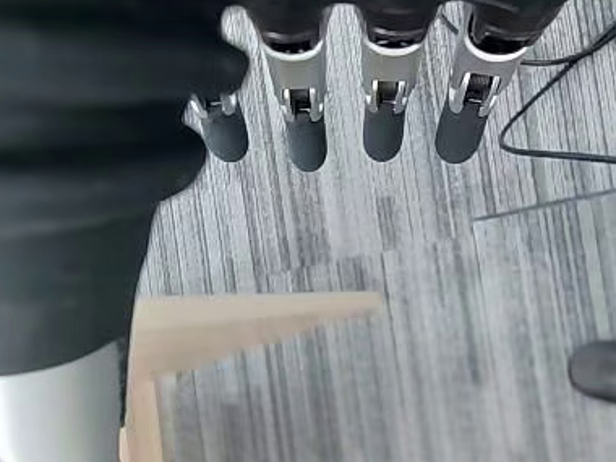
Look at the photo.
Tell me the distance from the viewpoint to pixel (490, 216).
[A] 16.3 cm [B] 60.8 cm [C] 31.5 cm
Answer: [B] 60.8 cm
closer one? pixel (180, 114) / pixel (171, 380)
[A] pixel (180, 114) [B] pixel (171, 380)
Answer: [A] pixel (180, 114)
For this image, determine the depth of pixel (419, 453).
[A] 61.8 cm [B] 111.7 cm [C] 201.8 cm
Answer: [A] 61.8 cm
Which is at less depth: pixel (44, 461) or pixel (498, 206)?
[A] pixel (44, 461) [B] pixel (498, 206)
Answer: [A] pixel (44, 461)
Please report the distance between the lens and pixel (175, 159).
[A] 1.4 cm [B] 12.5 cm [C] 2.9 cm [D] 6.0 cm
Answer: [D] 6.0 cm
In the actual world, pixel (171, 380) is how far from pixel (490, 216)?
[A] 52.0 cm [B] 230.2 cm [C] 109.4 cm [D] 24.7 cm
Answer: [A] 52.0 cm
